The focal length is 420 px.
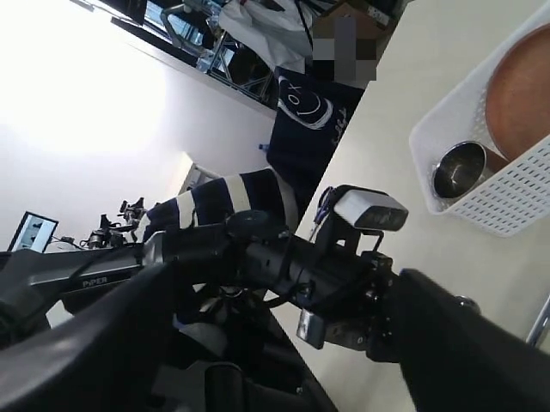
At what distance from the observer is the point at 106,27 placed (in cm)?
302.6

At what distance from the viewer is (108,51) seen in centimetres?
300.1

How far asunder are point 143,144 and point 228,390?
8.745 feet

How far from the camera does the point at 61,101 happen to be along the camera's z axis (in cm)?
281.5

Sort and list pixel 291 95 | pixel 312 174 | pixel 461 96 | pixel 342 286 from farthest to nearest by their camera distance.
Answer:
1. pixel 291 95
2. pixel 312 174
3. pixel 461 96
4. pixel 342 286

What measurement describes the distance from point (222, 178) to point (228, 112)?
2.110m

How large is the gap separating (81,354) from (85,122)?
3.083 metres

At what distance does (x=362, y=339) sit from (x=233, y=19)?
333.8cm

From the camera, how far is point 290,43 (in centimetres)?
347.4

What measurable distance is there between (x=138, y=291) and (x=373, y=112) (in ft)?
2.615

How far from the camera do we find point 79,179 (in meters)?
2.802

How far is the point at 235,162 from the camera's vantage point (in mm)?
3217

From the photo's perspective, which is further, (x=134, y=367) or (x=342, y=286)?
(x=342, y=286)

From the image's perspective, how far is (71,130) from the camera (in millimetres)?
2818

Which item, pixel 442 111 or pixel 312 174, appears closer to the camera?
pixel 442 111

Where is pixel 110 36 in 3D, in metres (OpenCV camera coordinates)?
(-1.161, -1.082, 3.030)

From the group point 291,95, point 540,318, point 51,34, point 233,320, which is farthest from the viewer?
point 51,34

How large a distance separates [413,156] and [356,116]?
0.426 metres

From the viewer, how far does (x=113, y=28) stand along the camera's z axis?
3.046 m

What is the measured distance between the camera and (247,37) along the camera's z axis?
338.1cm

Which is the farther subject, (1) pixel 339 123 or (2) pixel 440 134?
(1) pixel 339 123

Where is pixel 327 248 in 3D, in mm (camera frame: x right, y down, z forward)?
(44, 49, 345)

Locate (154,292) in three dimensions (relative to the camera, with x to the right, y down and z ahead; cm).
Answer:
(-2.9, 2.5, 10.3)
